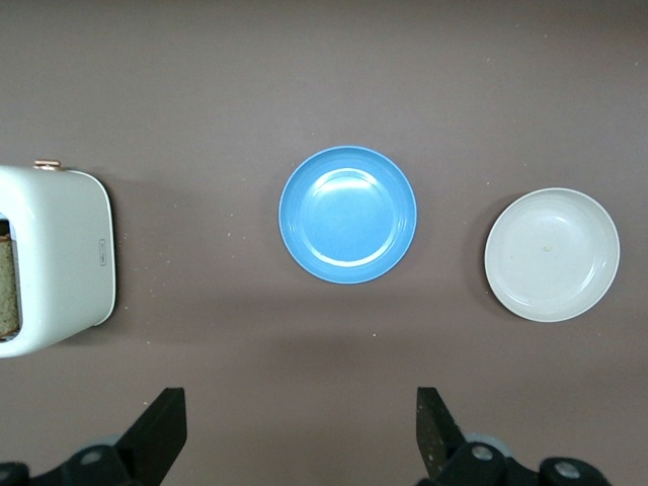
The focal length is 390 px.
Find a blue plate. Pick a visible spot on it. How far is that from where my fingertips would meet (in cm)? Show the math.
Where the fingertips would meet: pixel (302, 395), depth: about 16.4 cm
Blue plate: pixel (347, 207), depth: about 58.2 cm
Ahead = object depth - fingertip depth = 58.2 - 16.4 = 41.8 cm
Right of the fingertips: about 4.1 cm
Down from the fingertips: about -12.2 cm
Total distance = sqrt(ahead^2 + right^2 + down^2) = sqrt(41.8^2 + 4.1^2 + (-12.2)^2) = 43.7 cm
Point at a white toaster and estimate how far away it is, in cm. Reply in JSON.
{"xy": [55, 208], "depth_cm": 46.3}
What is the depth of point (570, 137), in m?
0.578
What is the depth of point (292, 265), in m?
0.599
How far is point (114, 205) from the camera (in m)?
0.591
